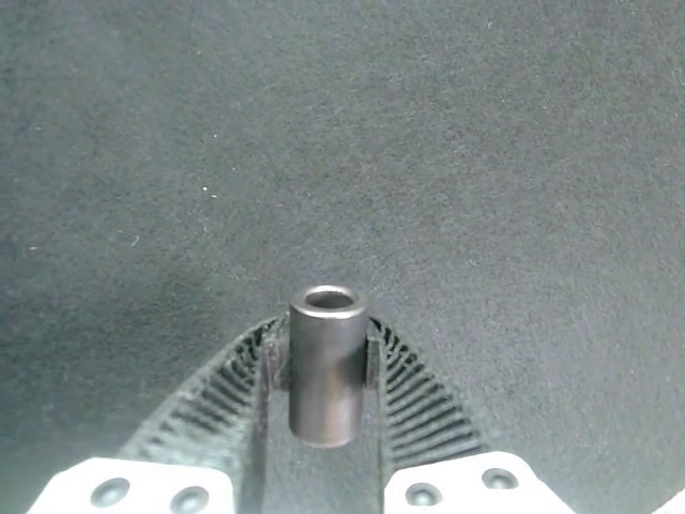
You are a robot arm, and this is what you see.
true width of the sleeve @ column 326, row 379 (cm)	1.9
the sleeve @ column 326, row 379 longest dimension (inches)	1.6
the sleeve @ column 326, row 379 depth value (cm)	11.8
